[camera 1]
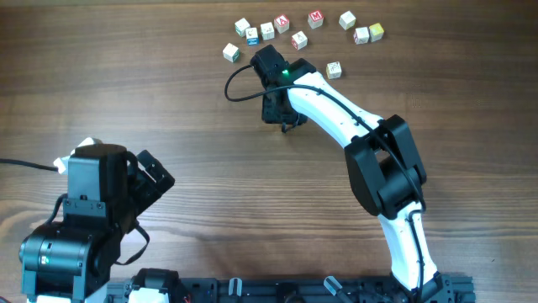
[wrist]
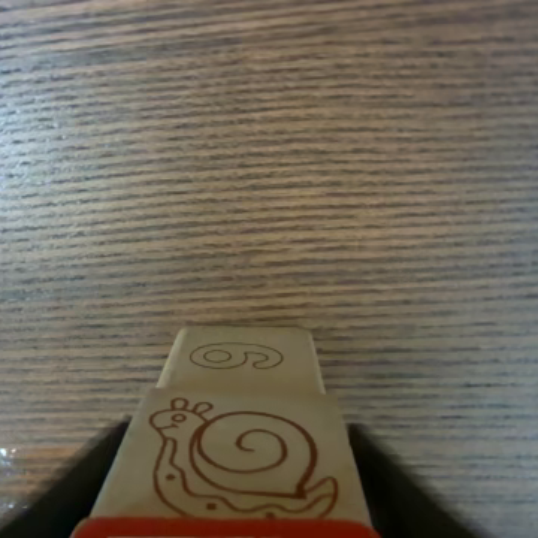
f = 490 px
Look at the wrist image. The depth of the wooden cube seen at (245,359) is 4in.
